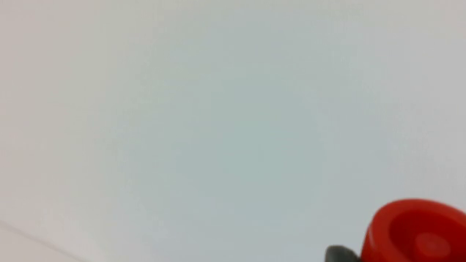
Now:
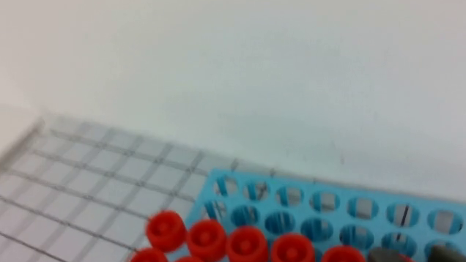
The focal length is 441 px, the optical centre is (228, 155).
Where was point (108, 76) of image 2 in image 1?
[186, 250]
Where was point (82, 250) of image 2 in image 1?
out of view
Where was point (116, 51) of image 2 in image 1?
[200, 232]
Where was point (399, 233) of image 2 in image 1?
out of view
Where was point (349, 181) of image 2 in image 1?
out of view
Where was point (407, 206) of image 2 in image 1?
out of view
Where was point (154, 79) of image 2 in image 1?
[227, 259]
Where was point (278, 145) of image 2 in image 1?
out of view
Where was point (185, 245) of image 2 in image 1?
out of view
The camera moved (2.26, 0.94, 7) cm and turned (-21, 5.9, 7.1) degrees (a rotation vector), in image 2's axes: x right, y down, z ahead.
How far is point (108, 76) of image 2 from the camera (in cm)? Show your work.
Match in image 1: (186, 250)
Lens distortion: small
Corrected for the turn = (186, 250) rotated by (21, -5.9, -7.1) degrees = (142, 94)
Disparity in x = 142 - 108 = 34 px
Pixels from centre = 142 - 228 = -86 px
Depth = (focal length * move right - pixels from centre * move ahead) / disparity = (441 * 2.26 - (-86) * 7) / 34 = (996.66 - (-602)) / 34 = 1598.66 / 34 = 47.0 cm
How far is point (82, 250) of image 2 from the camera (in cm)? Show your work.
Match in image 1: out of view, so can't triangulate
Estimated depth ~ 43.8 cm
